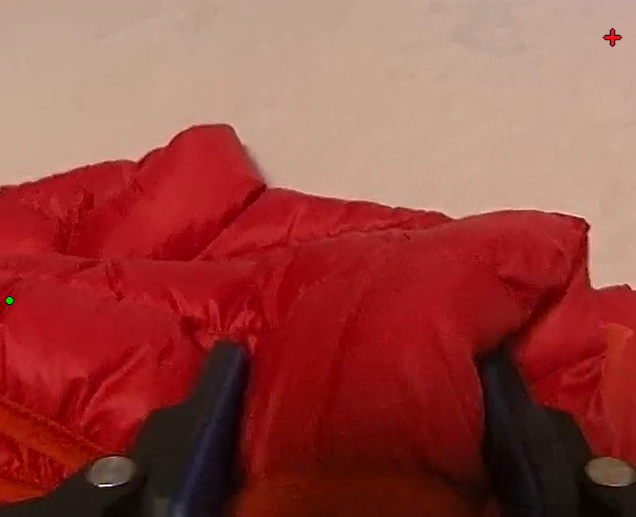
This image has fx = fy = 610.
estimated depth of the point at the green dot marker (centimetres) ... 14.2
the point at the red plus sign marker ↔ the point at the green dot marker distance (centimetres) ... 34.3
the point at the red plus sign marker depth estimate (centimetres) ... 31.9
